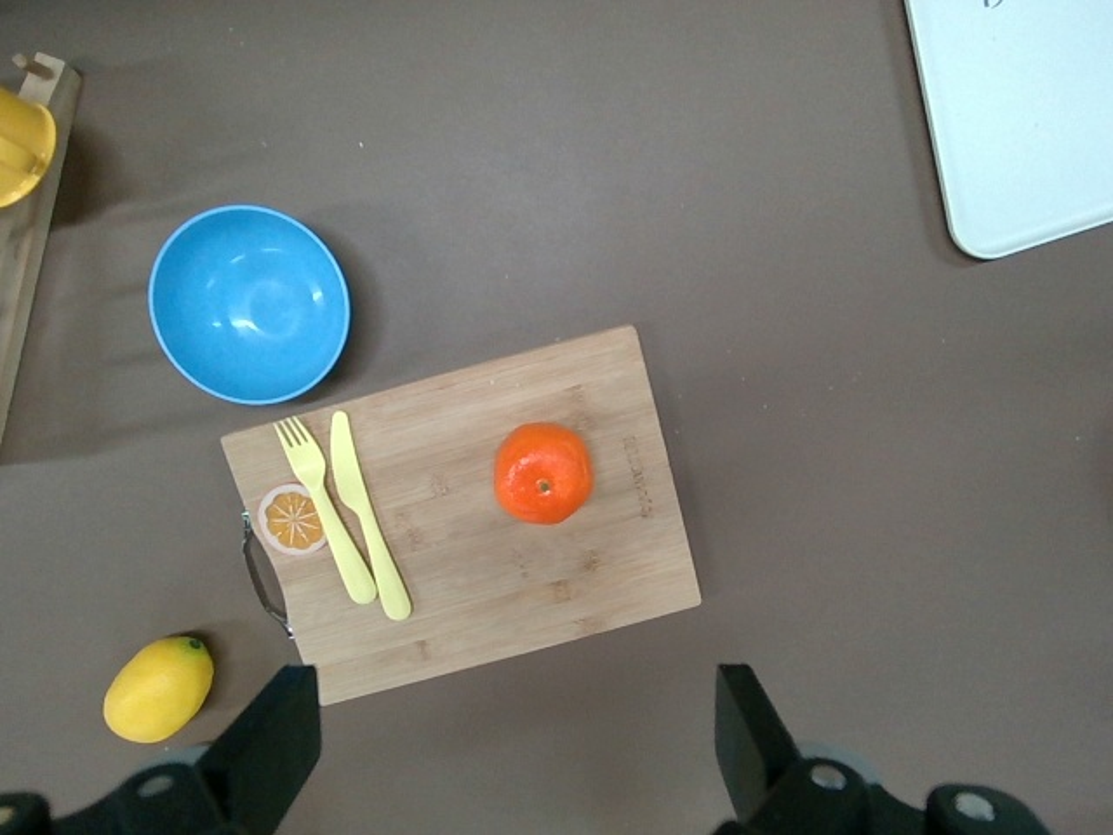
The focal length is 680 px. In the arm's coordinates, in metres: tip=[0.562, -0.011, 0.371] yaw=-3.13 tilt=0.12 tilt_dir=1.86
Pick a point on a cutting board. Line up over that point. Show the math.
Cutting board: at (505, 587)
Where the gripper would land: (532, 410)
Gap right in the picture ≈ -0.026 m
Gap up in the picture ≈ -0.144 m
Picture right, in the arm's axes = (cos(yaw), sin(yaw)) = (cos(-3.13), sin(-3.13)) = (-1.000, -0.012)
Picture up, in the arm's axes = (-sin(yaw), cos(yaw)) = (0.012, -1.000)
Move = gap right × picture right + gap up × picture up = -0.026 × (-1.000, -0.012) + (-0.144) × (0.012, -1.000) = (0.024, 0.144) m
Goal = tip + move = (0.562, -0.011) + (0.024, 0.144) = (0.586, 0.133) m
Length of the move = √(0.024² + 0.144²) = 0.146 m
Already lined up (within 0.02 m)? 0.146 ≥ 0.02, so no
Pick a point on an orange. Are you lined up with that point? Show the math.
Orange: at (543, 461)
Where the gripper would land: (532, 410)
Gap right in the picture ≈ 0.008 m
Gap up in the picture ≈ -0.025 m
Picture right, in the arm's axes = (cos(yaw), sin(yaw)) = (cos(-3.13), sin(-3.13)) = (-1.000, -0.012)
Picture up, in the arm's axes = (-sin(yaw), cos(yaw)) = (0.012, -1.000)
Move = gap right × picture right + gap up × picture up = 0.008 × (-1.000, -0.012) + (-0.025) × (0.012, -1.000) = (-0.008, 0.025) m
Goal = tip + move = (0.562, -0.011) + (-0.008, 0.025) = (0.554, 0.014) m
Length of the move = √((-0.008)² + 0.025²) = 0.026 m
Lined up (within 0.02 m)? 0.026 ≥ 0.02, so no
